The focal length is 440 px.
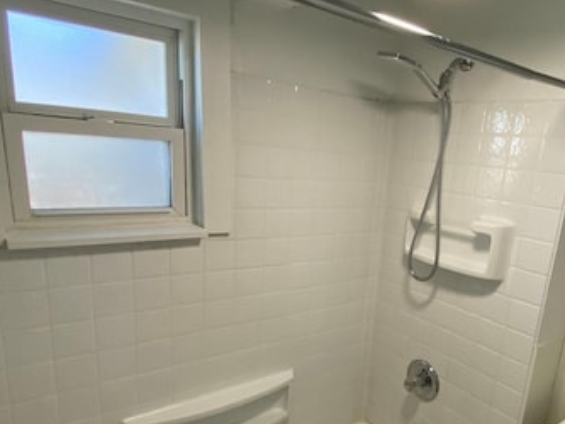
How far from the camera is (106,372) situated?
4.99 feet

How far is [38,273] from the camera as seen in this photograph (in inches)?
54.8

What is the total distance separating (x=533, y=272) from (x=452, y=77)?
77 cm

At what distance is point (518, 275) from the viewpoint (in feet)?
4.55

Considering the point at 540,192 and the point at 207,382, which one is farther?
the point at 207,382

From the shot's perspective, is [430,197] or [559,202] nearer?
[559,202]

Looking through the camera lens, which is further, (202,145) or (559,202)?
(202,145)

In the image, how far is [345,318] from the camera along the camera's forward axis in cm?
200

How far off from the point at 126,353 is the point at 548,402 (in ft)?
5.14

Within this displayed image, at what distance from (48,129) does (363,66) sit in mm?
1123

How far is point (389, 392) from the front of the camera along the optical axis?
197 centimetres

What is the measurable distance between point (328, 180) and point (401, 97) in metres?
0.48

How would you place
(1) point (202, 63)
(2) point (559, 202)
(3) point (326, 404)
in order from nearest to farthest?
1. (2) point (559, 202)
2. (1) point (202, 63)
3. (3) point (326, 404)

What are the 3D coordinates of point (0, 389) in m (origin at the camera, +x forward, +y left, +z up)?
(1.39, 0.80, -0.53)

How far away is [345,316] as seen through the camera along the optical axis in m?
2.00

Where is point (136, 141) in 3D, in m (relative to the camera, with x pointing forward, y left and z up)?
(1.60, 0.45, 0.21)

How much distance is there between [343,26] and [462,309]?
3.89 feet

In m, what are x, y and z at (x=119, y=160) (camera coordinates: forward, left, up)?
(1.59, 0.51, 0.15)

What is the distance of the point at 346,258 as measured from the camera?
1.95 metres

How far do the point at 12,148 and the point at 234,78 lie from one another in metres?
0.67

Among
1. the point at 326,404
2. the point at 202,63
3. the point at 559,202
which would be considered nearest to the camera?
the point at 559,202

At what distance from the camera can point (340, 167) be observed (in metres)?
1.85

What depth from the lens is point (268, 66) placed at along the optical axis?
1.66 m
